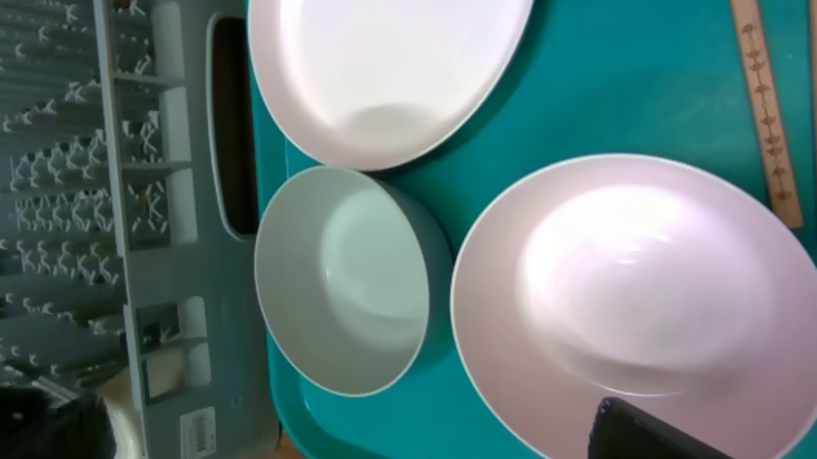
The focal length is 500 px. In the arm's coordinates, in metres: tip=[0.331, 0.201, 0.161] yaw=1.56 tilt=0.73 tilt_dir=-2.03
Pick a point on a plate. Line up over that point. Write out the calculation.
Plate: pixel (638, 288)
Spot straight below the gripper: (580, 282)
Gap right in the image ~ 0.023 m
Gap up in the image ~ 0.000 m
Image right, in the arm's axes = (cos(yaw), sin(yaw)) = (cos(1.56), sin(1.56)) = (0.011, 1.000)
Image up, in the arm's axes = (-sin(yaw), cos(yaw)) = (-1.000, 0.011)
Move = gap right * image right + gap up * image up = 0.023 * (0.011, 1.000) + 0.000 * (-1.000, 0.011) = (0.000, 0.023) m
Target = tip + move = (0.331, 0.201) + (0.000, 0.023) = (0.331, 0.224) m
Distance to move = sqrt(0.000**2 + 0.023**2) = 0.023 m
Lined up already (within 0.02 m)? 0.023 >= 0.02, so no
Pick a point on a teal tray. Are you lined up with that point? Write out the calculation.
Teal tray: pixel (621, 82)
Spot straight below the gripper: (580, 282)
Gap right in the image ~ 0.010 m
Gap up in the image ~ 0.084 m
Image right, in the arm's axes = (cos(yaw), sin(yaw)) = (cos(1.56), sin(1.56)) = (0.011, 1.000)
Image up, in the arm's axes = (-sin(yaw), cos(yaw)) = (-1.000, 0.011)
Move = gap right * image right + gap up * image up = 0.010 * (0.011, 1.000) + 0.084 * (-1.000, 0.011) = (-0.084, 0.011) m
Target = tip + move = (0.331, 0.201) + (-0.084, 0.011) = (0.247, 0.212) m
Distance to move = sqrt((-0.084)**2 + 0.011**2) = 0.085 m
Lined up (within 0.02 m)? 0.085 >= 0.02, so no
